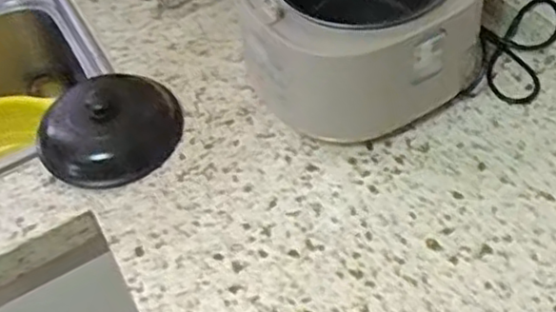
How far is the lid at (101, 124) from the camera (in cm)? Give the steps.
Opposite edges: (37, 130), (183, 130)
Actual size ≈ 17.6 cm
Apparent size = 183 − 37 = 146 px
Focal length ≈ 690 px
Distance = focal length × actual size ÷ apparent size = 690 × 17.6 ÷ 146 = 83.2 cm
